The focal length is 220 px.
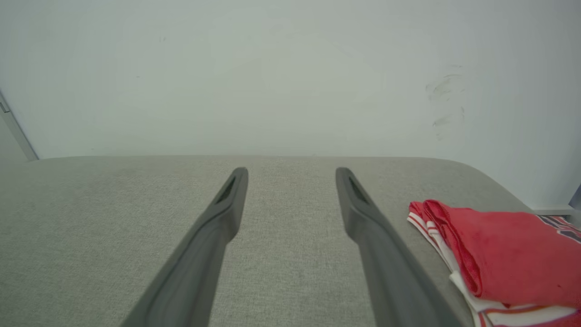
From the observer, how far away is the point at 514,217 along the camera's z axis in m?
0.24

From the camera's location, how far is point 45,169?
47.5 centimetres

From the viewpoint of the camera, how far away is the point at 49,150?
0.80 meters

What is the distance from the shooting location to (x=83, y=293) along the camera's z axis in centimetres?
20.6

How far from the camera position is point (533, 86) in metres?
0.54

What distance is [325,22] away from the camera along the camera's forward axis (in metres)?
0.53

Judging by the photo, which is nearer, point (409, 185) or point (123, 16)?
point (409, 185)

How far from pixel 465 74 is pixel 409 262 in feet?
2.25

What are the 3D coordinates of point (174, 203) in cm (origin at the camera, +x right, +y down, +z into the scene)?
(-17.2, 6.3, 32.8)

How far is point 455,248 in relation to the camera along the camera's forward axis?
7.99 inches

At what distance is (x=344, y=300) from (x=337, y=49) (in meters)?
0.55

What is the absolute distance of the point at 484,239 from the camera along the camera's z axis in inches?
8.02

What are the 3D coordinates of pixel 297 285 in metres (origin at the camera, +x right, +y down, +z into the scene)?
(0.009, 0.120, 0.212)

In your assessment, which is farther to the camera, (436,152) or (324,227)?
(436,152)

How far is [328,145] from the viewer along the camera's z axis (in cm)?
66.6

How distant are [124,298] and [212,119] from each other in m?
0.53

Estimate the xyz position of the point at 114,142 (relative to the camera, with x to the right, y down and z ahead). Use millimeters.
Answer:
(-601, -63, 747)

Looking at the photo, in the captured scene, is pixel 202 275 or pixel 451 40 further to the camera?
pixel 451 40

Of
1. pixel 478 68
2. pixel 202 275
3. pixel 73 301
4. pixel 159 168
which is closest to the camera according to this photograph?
pixel 202 275

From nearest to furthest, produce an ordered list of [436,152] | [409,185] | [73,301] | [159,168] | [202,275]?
[202,275] < [73,301] < [409,185] < [159,168] < [436,152]

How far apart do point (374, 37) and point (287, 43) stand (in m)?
0.21

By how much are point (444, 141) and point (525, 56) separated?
270 millimetres

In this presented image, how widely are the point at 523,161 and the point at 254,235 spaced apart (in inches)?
32.58
